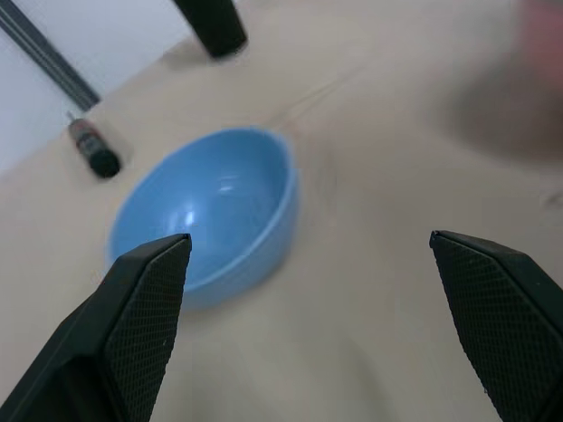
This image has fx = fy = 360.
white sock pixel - No white sock in view
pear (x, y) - Pear not found
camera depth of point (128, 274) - 70 mm
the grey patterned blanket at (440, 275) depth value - No grey patterned blanket in this image
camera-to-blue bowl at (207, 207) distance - 297 mm
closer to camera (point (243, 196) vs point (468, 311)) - Point (468, 311)
